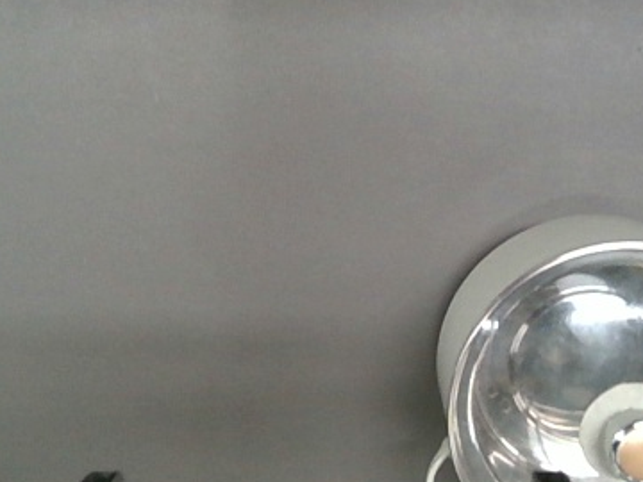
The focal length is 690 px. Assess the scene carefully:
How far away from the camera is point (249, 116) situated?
0.60 m

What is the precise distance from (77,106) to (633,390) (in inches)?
19.62

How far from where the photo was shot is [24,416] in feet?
2.19

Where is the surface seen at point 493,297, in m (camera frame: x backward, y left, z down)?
(-0.480, -0.121, 0.040)

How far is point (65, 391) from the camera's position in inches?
25.89

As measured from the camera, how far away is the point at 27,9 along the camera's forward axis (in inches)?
23.83

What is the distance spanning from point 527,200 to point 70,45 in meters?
0.41

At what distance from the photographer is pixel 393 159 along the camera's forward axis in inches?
23.19

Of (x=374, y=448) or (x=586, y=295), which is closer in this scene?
(x=586, y=295)

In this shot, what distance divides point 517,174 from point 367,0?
0.19 m

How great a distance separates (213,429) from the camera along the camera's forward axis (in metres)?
0.65

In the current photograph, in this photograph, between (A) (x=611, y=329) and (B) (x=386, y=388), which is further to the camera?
(B) (x=386, y=388)

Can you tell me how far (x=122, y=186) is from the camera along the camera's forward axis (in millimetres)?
620

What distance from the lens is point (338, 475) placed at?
64.0 centimetres

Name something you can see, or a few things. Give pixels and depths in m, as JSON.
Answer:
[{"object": "lid", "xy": [622, 404], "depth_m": 0.427}]

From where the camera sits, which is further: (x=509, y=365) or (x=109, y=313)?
(x=109, y=313)

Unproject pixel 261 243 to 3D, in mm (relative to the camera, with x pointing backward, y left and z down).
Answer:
(-614, 52, 3)

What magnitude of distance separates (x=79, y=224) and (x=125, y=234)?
0.04 metres
